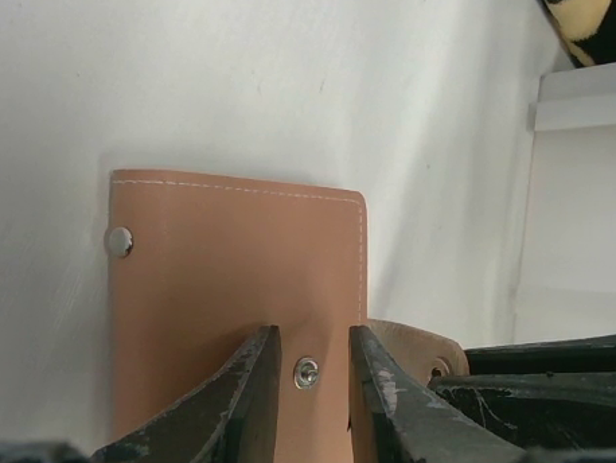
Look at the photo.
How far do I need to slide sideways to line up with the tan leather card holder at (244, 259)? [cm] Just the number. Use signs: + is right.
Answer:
-1.6
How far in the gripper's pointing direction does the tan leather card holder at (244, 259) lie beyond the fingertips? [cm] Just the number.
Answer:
1.3
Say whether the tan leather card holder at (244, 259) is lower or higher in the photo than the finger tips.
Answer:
higher
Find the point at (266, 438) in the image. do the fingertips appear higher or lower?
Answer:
higher
